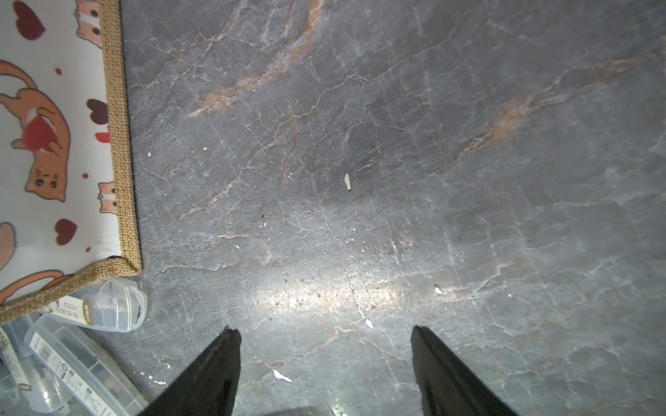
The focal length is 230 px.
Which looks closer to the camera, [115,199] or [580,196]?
[580,196]

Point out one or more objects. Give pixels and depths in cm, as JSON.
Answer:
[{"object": "bag", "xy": [54, 145], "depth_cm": 13.7}]

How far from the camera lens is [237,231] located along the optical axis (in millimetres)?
164

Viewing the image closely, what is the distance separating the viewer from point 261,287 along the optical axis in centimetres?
16.9

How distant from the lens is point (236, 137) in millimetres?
150

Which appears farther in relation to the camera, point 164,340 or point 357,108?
point 164,340

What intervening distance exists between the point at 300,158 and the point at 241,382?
6.98 inches

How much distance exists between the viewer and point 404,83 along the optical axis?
0.123 m

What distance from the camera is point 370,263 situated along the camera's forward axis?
0.483 feet

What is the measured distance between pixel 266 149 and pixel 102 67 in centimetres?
12.3

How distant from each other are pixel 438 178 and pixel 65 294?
0.824 feet

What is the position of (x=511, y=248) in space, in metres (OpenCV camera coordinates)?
(0.101, 0.021, 0.128)

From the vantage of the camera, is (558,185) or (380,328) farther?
(380,328)

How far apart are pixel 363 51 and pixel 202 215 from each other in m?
0.143

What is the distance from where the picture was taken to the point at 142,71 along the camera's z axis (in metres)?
0.155

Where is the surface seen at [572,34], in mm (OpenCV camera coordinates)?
(111, -73, 105)

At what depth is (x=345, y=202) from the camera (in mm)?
143

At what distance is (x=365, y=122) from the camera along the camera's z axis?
13.1 cm
